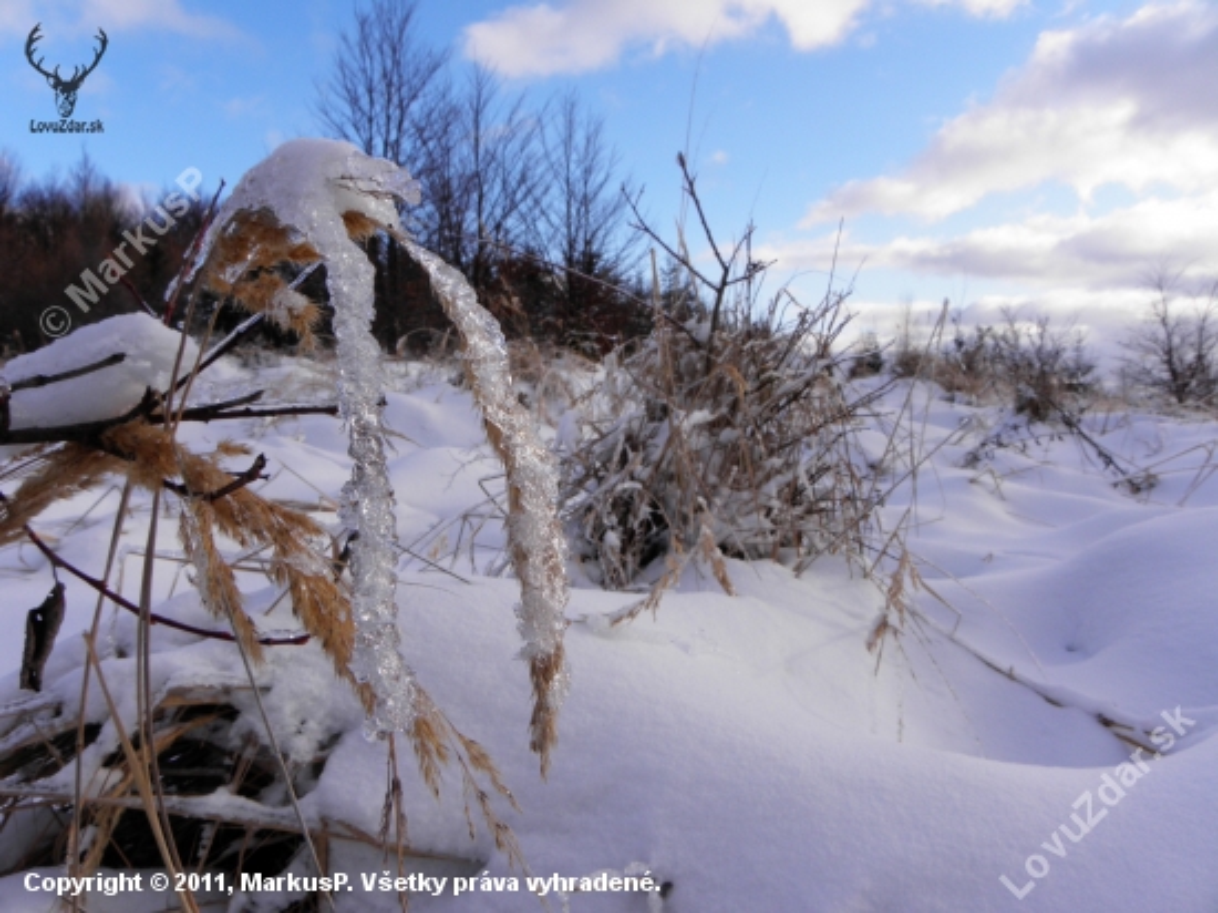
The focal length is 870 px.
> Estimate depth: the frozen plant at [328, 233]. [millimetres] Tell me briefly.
309 millimetres.
